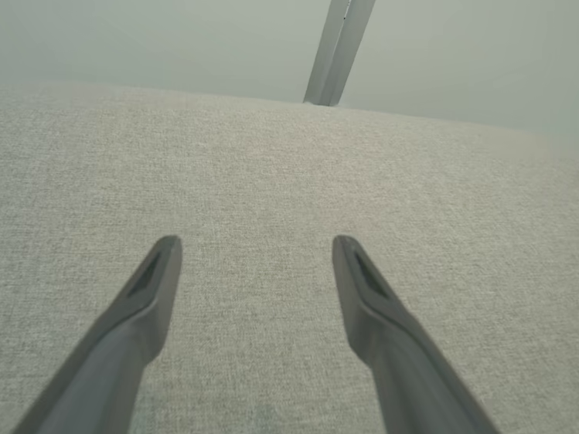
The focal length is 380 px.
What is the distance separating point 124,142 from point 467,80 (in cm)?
73.8

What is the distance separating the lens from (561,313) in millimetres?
238

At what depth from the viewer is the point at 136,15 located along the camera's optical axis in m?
0.55

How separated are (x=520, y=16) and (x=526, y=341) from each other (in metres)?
0.73

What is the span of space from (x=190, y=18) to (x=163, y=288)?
60.6 cm

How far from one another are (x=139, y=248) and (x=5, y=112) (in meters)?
0.18

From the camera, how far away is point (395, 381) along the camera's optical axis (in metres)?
0.07

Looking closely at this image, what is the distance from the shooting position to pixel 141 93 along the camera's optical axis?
0.34 m

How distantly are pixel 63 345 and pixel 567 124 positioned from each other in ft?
3.62

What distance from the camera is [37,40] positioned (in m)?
0.53

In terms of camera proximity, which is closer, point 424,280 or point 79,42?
point 424,280

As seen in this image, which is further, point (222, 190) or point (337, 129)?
point (337, 129)

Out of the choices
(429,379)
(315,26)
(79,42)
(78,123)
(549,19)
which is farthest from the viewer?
(549,19)

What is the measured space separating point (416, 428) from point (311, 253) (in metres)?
0.16

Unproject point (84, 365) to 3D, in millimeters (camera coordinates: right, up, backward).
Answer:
(-36, -27, -62)

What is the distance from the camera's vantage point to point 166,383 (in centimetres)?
14.6

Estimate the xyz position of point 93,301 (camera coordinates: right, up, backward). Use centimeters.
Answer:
(-8.9, -3.9, -16.2)

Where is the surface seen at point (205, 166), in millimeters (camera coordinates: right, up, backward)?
(-58, 35, -257)

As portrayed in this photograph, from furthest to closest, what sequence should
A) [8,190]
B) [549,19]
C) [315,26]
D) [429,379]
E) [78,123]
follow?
[549,19] → [315,26] → [78,123] → [8,190] → [429,379]

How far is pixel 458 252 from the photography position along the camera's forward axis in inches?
10.03

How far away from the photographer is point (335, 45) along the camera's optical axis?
0.67 meters

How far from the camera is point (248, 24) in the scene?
23.95 inches

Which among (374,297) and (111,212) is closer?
(374,297)
